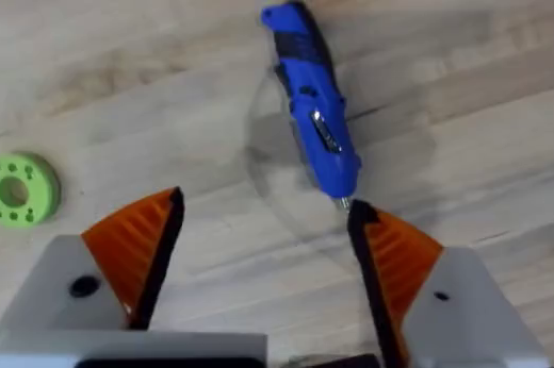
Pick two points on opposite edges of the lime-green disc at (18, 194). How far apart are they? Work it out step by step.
Actual size ≈ 8.5 cm
Endpoints: (18, 153), (18, 227)
Apparent size = 227 − 153 = 74 px
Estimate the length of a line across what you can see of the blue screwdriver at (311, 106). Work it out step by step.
Actual size ≈ 5.2 cm
Endpoints: (291, 113), (342, 96)
Apparent size = √((342 − 291)² + (113 − 96)²) = 54 px
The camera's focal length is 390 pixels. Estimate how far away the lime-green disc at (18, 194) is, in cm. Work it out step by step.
Depth = focal length × actual size ÷ apparent size = 390 × 8.5 ÷ 74 = 44.8 cm
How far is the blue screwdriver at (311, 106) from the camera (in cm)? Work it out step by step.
Depth = focal length × actual size ÷ apparent size = 390 × 5.2 ÷ 54 = 37.6 cm
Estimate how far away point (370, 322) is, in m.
0.456
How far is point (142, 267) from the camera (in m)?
0.156
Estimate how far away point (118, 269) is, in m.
0.155
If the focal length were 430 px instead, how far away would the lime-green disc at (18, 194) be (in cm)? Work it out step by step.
Depth = focal length × actual size ÷ apparent size = 430 × 8.5 ÷ 74 = 49.4 cm
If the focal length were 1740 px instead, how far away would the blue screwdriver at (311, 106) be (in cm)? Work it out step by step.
Depth = focal length × actual size ÷ apparent size = 1740 × 5.2 ÷ 54 = 167.6 cm
